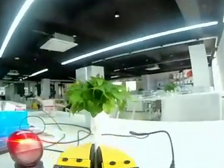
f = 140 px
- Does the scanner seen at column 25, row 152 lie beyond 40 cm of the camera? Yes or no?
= No
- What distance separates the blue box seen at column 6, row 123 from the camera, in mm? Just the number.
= 465
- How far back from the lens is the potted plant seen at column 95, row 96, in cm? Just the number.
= 71.6
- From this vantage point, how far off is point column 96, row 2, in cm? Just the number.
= 245.8
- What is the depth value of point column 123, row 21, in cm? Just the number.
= 315.4
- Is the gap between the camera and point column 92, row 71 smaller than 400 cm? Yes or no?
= No
